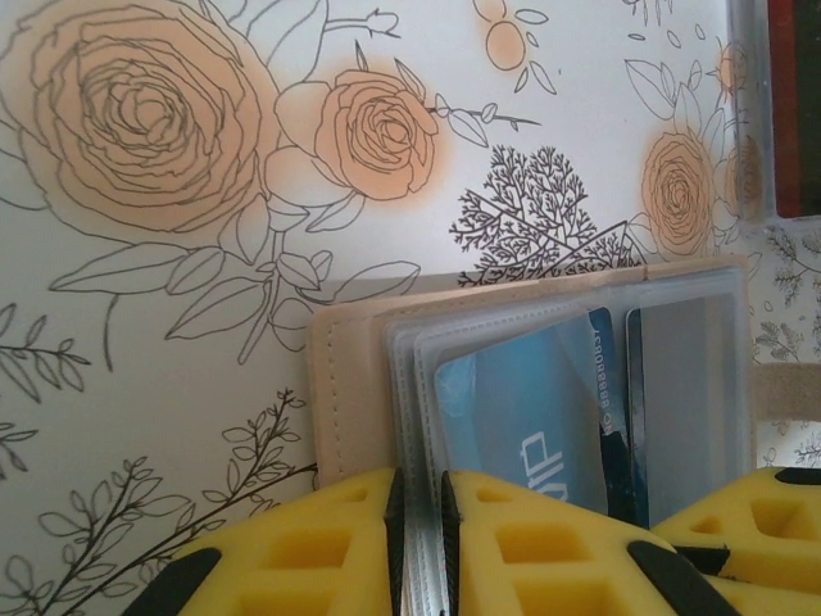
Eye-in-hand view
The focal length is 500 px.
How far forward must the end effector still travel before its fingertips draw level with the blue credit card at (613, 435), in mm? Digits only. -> 28
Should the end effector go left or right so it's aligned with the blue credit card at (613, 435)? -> right
